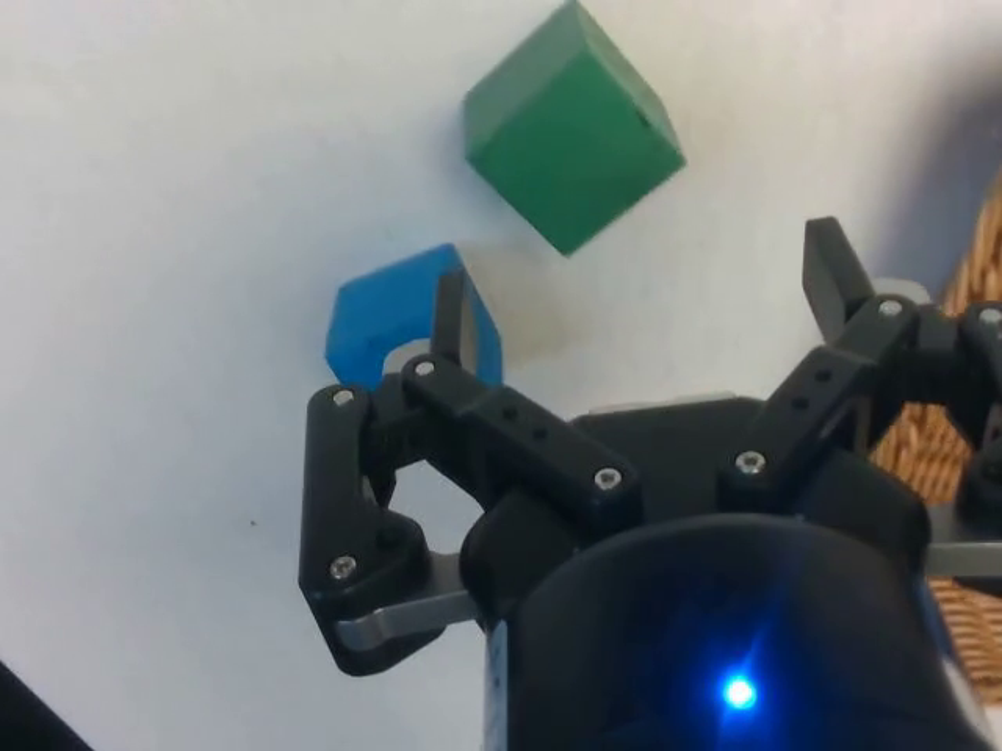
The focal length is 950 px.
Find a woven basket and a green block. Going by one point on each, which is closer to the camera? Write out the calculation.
Woven basket: at (933, 462), depth ≈ 41.8 cm
Green block: at (572, 140), depth ≈ 28.9 cm
Compare the depths: 28.9 < 41.8
Closer to the camera: green block
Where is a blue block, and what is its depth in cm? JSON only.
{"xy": [384, 309], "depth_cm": 34.5}
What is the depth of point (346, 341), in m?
0.339
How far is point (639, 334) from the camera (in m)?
0.394
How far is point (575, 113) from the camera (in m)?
0.284
